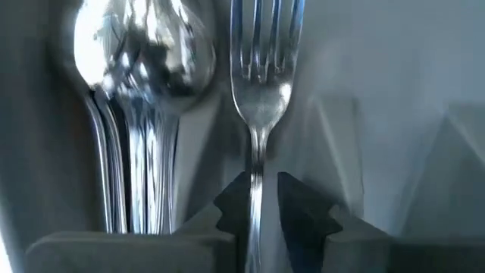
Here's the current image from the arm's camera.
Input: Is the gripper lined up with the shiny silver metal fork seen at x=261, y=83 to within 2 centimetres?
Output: no
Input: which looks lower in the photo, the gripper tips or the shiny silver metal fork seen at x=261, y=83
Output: the gripper tips
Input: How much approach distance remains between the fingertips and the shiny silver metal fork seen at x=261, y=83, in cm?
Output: 0.9 centimetres
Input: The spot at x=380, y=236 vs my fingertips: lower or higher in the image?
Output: lower
